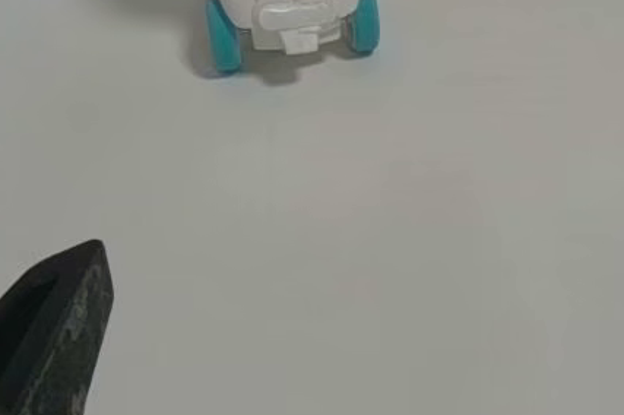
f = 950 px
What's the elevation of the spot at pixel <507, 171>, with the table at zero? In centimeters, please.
0.0
